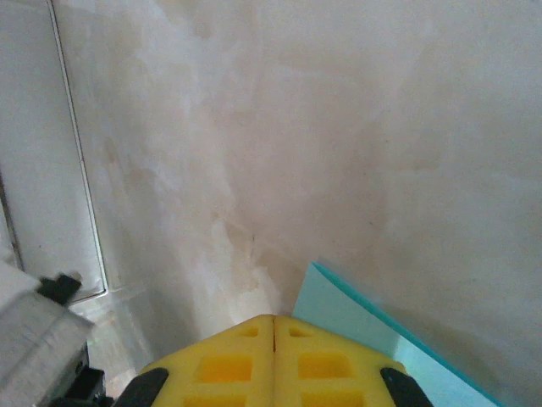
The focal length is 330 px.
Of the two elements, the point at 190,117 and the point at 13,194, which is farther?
the point at 13,194

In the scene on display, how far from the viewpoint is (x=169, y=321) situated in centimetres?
14.8

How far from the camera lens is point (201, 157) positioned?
0.350ft

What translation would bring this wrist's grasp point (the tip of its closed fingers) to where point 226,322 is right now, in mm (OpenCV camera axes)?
(-16, 4, 21)

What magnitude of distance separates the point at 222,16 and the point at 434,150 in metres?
0.07

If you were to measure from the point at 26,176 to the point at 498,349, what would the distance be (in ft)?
0.66

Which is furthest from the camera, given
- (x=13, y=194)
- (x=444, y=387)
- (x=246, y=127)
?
(x=13, y=194)

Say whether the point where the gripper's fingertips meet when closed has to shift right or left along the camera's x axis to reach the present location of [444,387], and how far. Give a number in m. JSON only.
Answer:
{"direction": "right", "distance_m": 0.032}

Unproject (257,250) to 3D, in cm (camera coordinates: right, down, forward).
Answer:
(-0.4, 1.2, 9.6)

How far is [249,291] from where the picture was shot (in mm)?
102

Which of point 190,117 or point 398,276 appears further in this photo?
point 190,117

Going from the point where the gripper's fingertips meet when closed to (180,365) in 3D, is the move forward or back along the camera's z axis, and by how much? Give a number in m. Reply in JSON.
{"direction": "back", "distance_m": 0.028}

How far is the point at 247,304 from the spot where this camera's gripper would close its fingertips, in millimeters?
14

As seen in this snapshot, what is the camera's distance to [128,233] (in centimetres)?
16.2

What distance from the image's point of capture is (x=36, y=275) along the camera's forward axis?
17.4 cm

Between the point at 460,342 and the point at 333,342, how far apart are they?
2.5 cm

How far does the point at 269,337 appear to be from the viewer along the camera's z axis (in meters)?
0.08

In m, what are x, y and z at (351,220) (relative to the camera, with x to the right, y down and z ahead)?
(0.017, 0.003, 0.071)

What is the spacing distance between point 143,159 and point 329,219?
0.09 meters

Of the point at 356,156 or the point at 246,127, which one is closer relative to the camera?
the point at 356,156

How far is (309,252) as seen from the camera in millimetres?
82

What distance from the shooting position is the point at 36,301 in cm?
9.6

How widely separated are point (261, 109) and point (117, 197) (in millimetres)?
109

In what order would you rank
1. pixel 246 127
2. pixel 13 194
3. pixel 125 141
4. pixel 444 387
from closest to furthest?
pixel 444 387
pixel 246 127
pixel 125 141
pixel 13 194

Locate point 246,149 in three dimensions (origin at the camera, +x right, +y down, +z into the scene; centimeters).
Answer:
(-0.7, -1.6, 9.1)

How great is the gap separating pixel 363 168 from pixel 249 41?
4.4 cm

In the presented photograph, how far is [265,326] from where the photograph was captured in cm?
8.2
